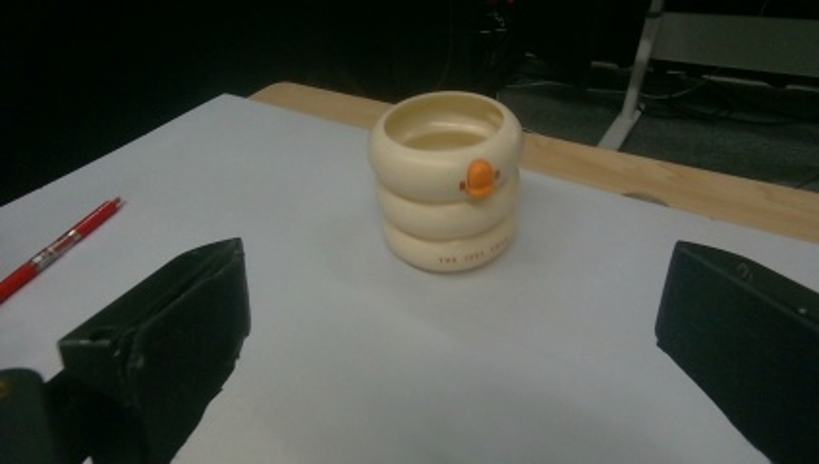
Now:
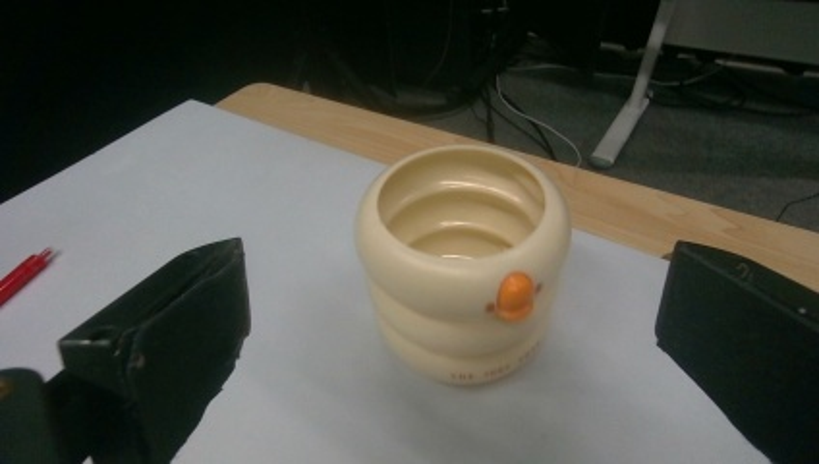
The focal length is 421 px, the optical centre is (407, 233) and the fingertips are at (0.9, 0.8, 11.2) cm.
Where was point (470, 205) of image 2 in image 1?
[453, 142]
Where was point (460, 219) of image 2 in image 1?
[445, 146]
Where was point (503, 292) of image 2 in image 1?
[470, 174]
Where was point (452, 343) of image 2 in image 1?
[438, 225]
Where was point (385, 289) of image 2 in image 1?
[389, 185]
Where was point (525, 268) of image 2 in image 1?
[485, 157]
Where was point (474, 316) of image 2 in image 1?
[451, 193]
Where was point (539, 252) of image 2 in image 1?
[496, 149]
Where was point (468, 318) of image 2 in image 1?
[447, 196]
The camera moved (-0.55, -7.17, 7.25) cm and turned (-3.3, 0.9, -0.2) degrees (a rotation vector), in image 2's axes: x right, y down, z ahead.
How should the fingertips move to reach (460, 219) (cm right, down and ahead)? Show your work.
Same point in image 1: (445, 146)
Lens distortion: small
Without the rotation = (445, 146) rotated by (3.3, -0.9, 0.2) degrees = (439, 121)
Disparity in y = 121 − 219 = -98 px
Pixels from centre = 121 − 233 = -112 px
Depth = (focal length × move down − pixels from centre × move ahead) ÷ disparity = (421 × (-7.17) − (-112) × 7.25) ÷ (-98) = (-3018.57 − (-812)) ÷ (-98) = -2206.57 ÷ (-98) = 22.5 cm
Right of the camera = (x − centre x) × depth ÷ focal length = (460 − 407) × 22.5 ÷ 421 = 2.8 cm
Down from the camera = (y − centre y) × depth ÷ focal length = (219 − 233) × 22.5 ÷ 421 = -0.7 cm
Offset = (right, down, depth) − fingertips = (2.8, -0.7, 22.5) − (0.9, 0.8, 11.2) = (1.9, -1.5, 11.3) cm
Would closing now pinch that exact spot? no
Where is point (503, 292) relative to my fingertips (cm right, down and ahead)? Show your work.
Same point in image 1: (470, 174)
Lens distortion: small
Without the rotation = (470, 174) rotated by (3.3, -0.9, 0.2) degrees = (464, 149)
Disparity in y = 149 − 292 = -143 px
Pixels from centre = 149 − 233 = -84 px
Depth = (focal length × move down − pixels from centre × move ahead) ÷ disparity = (421 × (-7.17) − (-84) × 7.25) ÷ (-143) = (-3018.57 − (-609)) ÷ (-143) = -2409.57 ÷ (-143) = 16.9 cm
Right of the camera = (x − centre x) × depth ÷ focal length = (503 − 407) × 16.9 ÷ 421 = 3.9 cm
Down from the camera = (y − centre y) × depth ÷ focal length = (292 − 233) × 16.9 ÷ 421 = 2.4 cm
Offset = (right, down, depth) − fingertips = (3.9, 2.4, 16.9) − (0.9, 0.8, 11.2) = (3.0, 1.6, 5.7) cm
Would closing now pinch that exact spot? no
